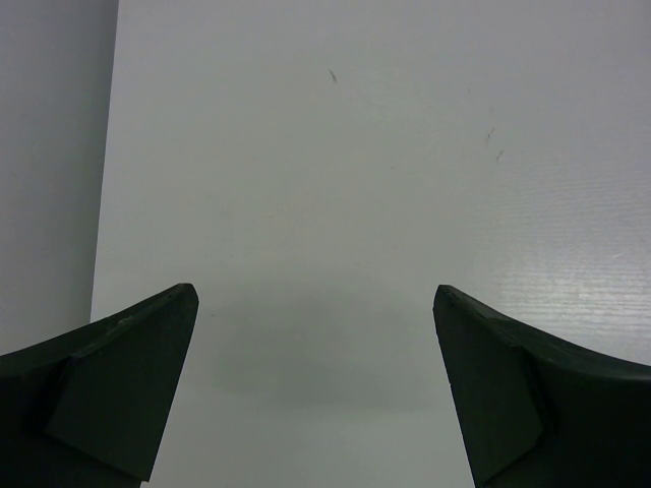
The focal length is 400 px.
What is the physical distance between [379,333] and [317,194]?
0.119m

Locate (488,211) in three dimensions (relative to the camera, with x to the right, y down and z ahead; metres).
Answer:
(0.114, -0.027, 0.282)

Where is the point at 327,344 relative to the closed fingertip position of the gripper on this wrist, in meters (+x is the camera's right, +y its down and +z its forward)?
(0.005, 0.055, 0.151)

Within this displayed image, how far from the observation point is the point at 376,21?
0.327 metres

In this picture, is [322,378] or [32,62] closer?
[322,378]

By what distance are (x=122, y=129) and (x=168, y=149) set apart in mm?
61

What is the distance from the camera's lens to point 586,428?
6.2 centimetres

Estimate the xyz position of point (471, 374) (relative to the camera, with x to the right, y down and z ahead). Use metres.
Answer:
(0.040, 0.035, 0.111)

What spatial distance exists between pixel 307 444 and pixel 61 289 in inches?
12.29

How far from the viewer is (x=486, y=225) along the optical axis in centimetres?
28.1

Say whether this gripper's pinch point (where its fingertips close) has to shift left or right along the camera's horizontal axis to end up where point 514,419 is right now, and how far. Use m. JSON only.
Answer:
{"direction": "right", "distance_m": 0.046}

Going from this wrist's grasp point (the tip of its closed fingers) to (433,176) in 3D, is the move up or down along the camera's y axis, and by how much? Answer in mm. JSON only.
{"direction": "up", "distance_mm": 71}

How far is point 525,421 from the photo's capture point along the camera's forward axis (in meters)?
0.081

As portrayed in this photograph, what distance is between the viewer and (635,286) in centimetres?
25.1

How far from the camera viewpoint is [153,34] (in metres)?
0.392

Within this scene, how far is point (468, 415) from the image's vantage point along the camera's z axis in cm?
11.4

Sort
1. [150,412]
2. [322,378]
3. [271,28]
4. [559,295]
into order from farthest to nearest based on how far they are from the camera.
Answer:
1. [271,28]
2. [322,378]
3. [559,295]
4. [150,412]

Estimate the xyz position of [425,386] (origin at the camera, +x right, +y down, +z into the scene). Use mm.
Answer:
(68, 96, 277)

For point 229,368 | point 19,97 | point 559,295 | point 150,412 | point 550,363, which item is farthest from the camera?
point 19,97

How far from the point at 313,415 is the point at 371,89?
0.847 feet

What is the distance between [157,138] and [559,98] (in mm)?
339

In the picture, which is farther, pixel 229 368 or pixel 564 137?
pixel 229 368

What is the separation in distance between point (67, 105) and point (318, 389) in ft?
1.318

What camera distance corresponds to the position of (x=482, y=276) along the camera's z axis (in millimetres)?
277

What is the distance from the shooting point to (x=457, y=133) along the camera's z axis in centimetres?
29.6

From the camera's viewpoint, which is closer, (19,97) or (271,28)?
(271,28)

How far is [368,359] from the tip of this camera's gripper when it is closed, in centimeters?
15.9
